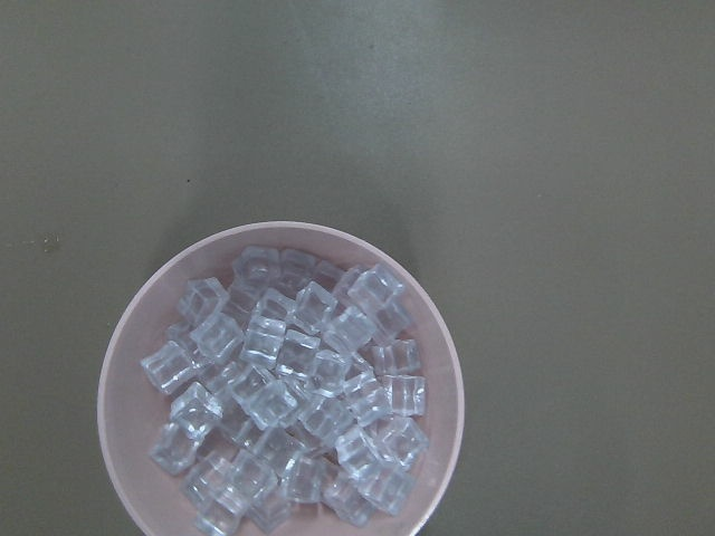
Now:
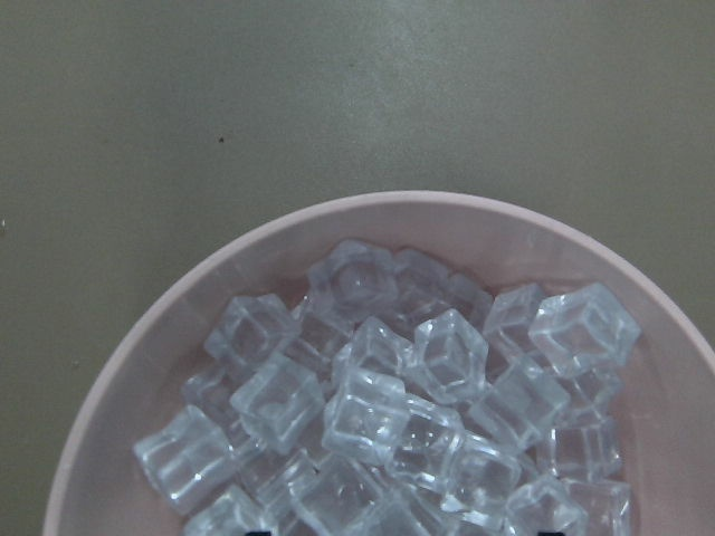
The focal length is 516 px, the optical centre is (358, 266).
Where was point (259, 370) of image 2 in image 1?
[206, 320]
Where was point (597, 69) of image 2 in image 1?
[432, 118]
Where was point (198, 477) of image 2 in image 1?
[175, 378]
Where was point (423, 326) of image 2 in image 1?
[301, 291]
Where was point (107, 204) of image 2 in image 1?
[120, 227]
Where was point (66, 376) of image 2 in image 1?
[103, 333]
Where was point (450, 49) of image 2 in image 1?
[333, 112]
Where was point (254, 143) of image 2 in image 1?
[208, 182]
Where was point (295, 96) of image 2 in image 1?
[233, 150]
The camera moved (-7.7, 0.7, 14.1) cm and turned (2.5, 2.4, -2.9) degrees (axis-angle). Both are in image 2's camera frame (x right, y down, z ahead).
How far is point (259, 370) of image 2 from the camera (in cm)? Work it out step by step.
In image 1: (206, 320)
Lens distortion: small
With the camera's turn undone = (206, 320) rotated by (-2.5, -2.4, 2.9) degrees = (178, 335)
Disparity in x = 178 - 259 = -81 px
Pixels from centre = 178 - 358 = -180 px
Depth = (focal length · move right - pixels from centre · move ahead) / disparity = (516 · (-7.7) - (-180) · 14.1) / (-81) = (-3973.2 - (-2538)) / (-81) = -1435.2 / (-81) = 17.7 cm
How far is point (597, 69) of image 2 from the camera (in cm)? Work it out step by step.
In image 1: (432, 118)
Lens distortion: small
With the camera's turn undone = (432, 118) rotated by (-2.5, -2.4, 2.9) degrees = (416, 146)
Disparity in x = 416 - 597 = -181 px
Pixels from centre = 416 - 358 = 58 px
Depth = (focal length · move right - pixels from centre · move ahead) / disparity = (516 · (-7.7) - 58 · 14.1) / (-181) = (-3973.2 - 817.8) / (-181) = -4791 / (-181) = 26.5 cm
